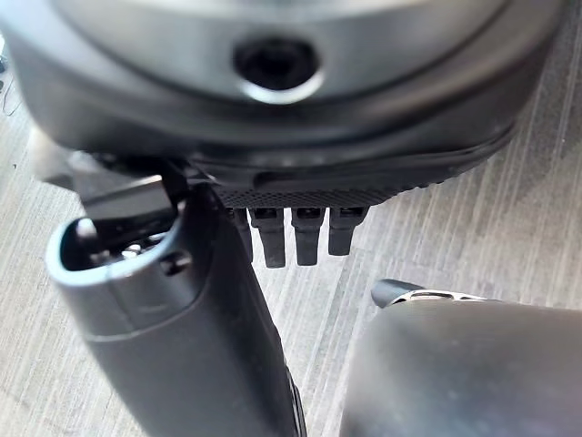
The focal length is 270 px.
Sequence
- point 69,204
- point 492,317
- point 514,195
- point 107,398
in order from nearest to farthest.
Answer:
point 492,317 < point 514,195 < point 107,398 < point 69,204

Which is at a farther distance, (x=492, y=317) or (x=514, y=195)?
(x=514, y=195)

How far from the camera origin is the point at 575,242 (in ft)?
1.694

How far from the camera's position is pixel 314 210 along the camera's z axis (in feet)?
0.409

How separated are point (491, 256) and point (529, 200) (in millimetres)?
133

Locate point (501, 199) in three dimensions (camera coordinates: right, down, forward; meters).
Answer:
(0.431, -0.057, 0.559)

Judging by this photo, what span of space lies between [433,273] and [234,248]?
23.85 inches

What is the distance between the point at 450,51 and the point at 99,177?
0.067m

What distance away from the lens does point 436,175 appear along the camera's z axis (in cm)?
7.2

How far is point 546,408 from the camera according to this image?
0.065 metres

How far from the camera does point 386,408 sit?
9.1cm

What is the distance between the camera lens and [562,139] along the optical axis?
54.2cm

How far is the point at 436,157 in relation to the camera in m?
0.067

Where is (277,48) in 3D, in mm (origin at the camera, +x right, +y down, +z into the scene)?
(-2, -29, 44)

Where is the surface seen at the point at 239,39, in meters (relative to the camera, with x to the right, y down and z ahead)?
(-0.008, -0.029, 0.042)

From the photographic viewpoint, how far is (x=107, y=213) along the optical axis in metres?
0.054

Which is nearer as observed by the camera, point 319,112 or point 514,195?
point 319,112

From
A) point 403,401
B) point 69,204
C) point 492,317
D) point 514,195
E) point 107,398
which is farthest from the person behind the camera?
point 69,204

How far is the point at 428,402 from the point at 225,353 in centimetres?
6.6

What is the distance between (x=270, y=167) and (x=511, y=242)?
660mm

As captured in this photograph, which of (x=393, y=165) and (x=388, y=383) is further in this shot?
(x=388, y=383)

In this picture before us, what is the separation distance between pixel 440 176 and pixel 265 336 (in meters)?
0.065

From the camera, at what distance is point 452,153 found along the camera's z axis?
67mm
